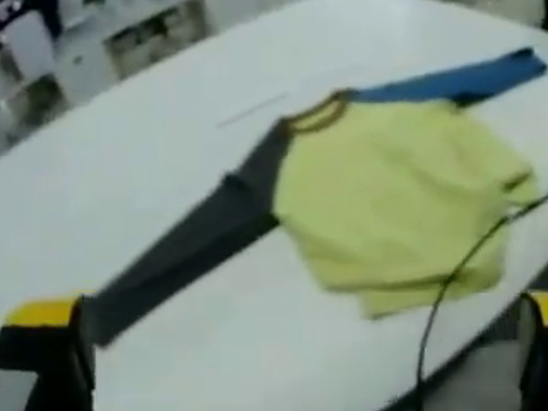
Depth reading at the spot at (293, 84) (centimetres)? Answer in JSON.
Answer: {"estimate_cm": 74.5}
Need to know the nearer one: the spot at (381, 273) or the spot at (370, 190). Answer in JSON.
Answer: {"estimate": "spot at (381, 273)"}
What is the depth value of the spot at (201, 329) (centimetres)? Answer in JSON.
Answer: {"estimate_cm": 40.6}
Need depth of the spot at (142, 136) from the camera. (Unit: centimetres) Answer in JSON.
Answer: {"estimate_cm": 78.6}
